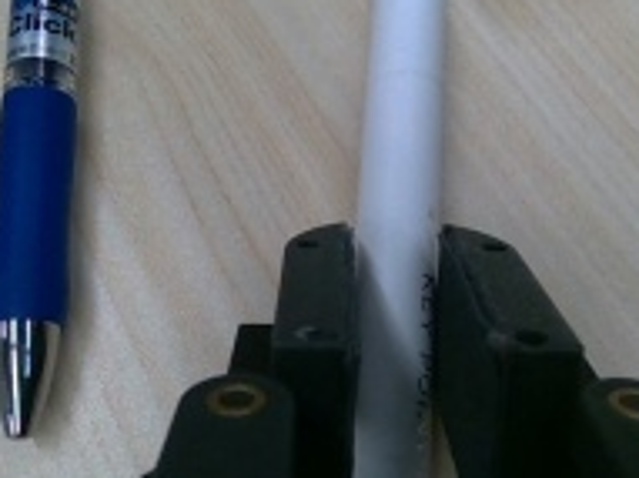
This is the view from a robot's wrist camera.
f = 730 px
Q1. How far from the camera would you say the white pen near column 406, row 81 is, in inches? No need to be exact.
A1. Roughly 4 in

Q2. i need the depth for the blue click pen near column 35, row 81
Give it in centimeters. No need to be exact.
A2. Roughly 12 cm

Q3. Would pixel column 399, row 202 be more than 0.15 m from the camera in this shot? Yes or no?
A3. No

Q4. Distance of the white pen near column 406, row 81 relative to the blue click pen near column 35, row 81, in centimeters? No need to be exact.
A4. Roughly 6 cm

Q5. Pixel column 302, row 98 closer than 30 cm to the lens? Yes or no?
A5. Yes

